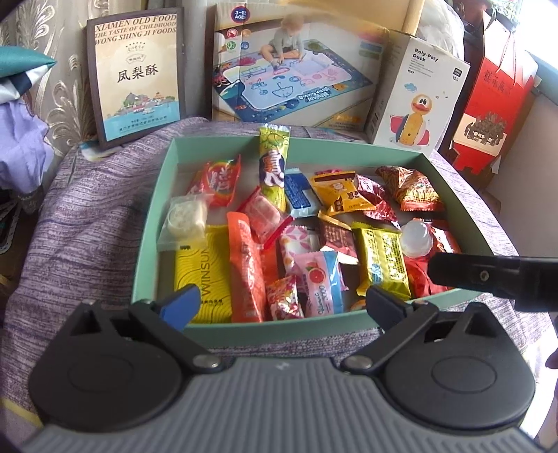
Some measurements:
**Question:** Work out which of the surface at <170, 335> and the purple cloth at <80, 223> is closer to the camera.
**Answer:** The surface at <170, 335>

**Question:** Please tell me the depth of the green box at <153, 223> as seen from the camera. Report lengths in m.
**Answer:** Approximately 0.222 m

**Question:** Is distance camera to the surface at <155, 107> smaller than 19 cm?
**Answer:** No

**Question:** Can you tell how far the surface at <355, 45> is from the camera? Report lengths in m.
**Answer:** Approximately 0.372 m

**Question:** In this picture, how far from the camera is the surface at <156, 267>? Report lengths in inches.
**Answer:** Approximately 8.6 in

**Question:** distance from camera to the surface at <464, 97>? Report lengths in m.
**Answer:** Approximately 0.661 m

